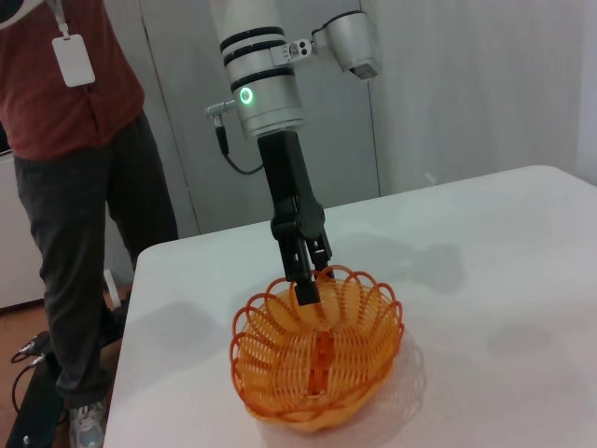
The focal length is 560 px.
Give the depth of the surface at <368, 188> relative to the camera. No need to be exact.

2.4 m

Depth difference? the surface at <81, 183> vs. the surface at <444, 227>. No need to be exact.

0.5 m

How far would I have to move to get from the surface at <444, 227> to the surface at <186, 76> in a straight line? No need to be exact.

1.5 m

